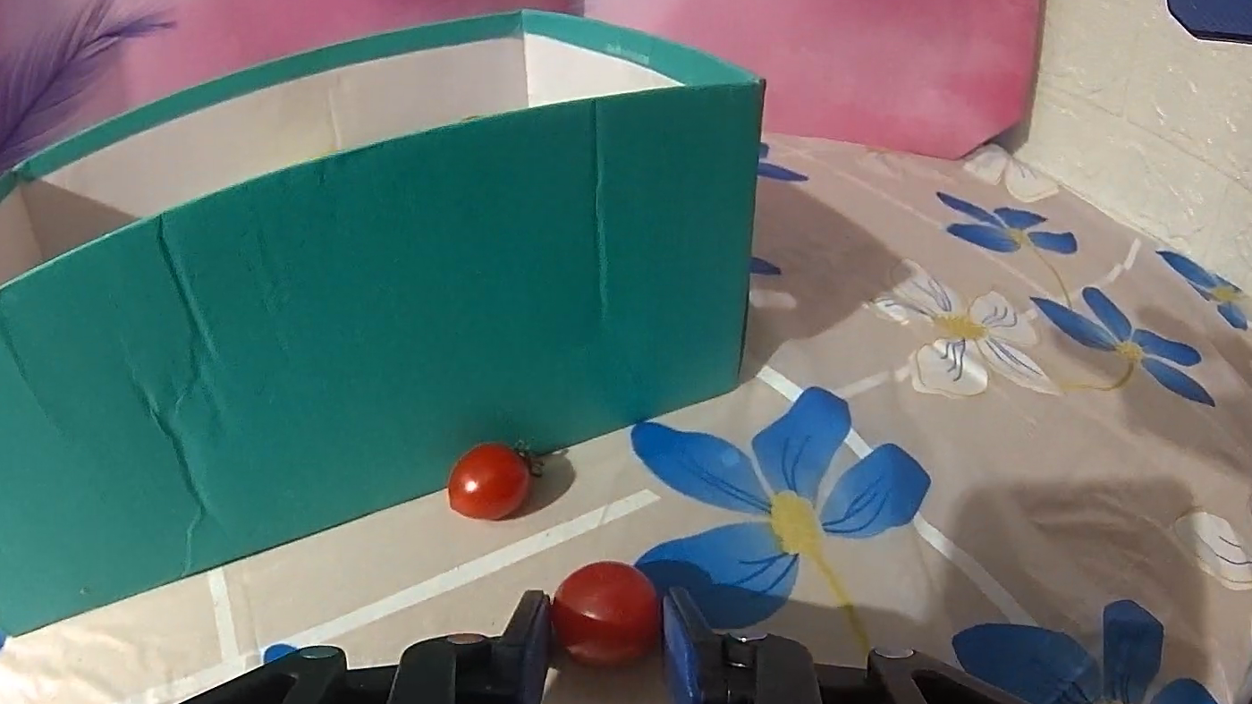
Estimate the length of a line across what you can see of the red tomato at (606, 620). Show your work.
Real size ~ 2.3 cm
Edge pixels: (606, 561), (606, 666)
Size in the image = 666 - 561 = 105 px
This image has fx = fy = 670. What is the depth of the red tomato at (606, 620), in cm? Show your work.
Depth = focal length * real size / size in the image = 670 * 2.3 / 105 = 14.7 cm
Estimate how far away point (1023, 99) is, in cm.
38.5
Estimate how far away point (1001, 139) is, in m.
0.437
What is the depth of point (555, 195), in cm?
15.5
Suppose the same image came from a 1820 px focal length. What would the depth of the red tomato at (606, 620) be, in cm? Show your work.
Depth = focal length * real size / size in the image = 1820 * 2.3 / 105 = 39.9 cm
